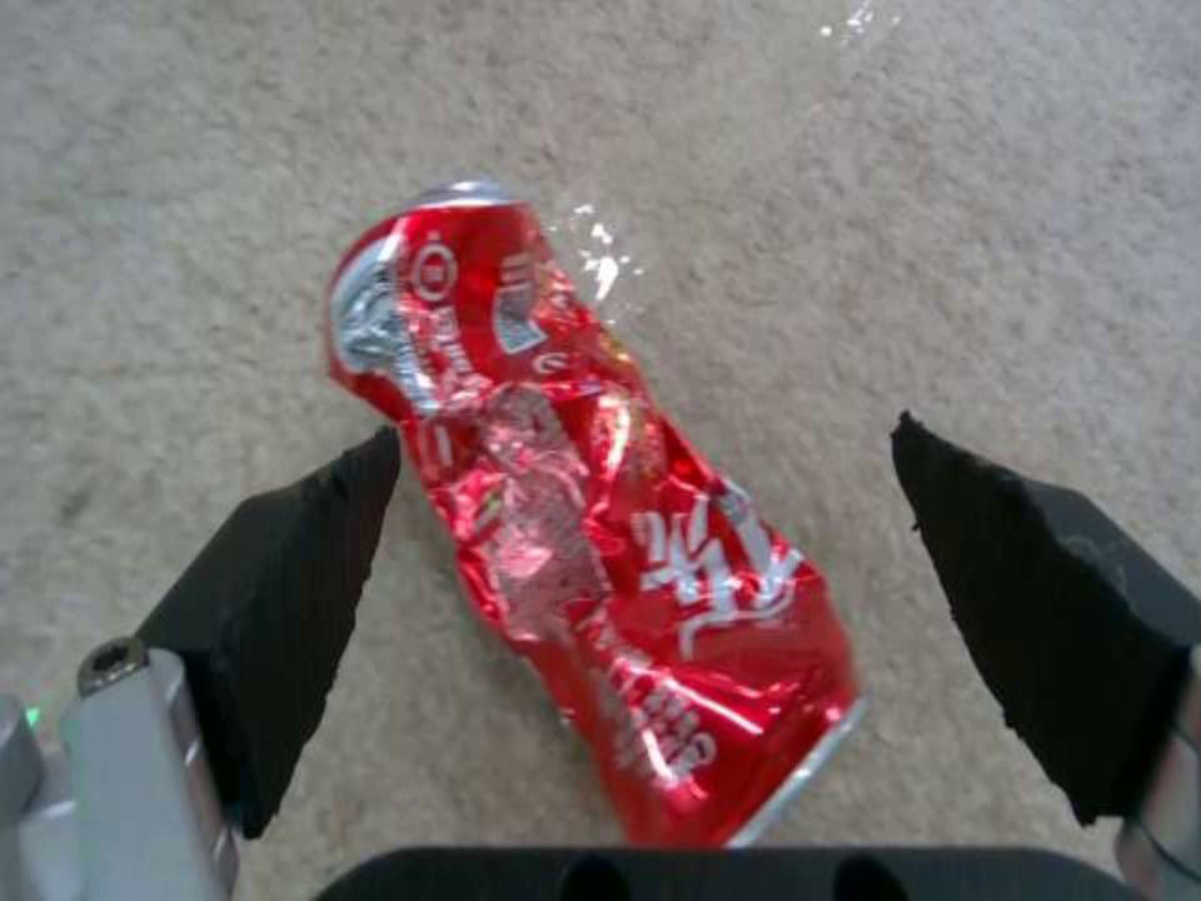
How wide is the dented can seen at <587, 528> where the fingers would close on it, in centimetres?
~6.1 cm.
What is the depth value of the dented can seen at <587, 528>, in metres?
~0.134 m.
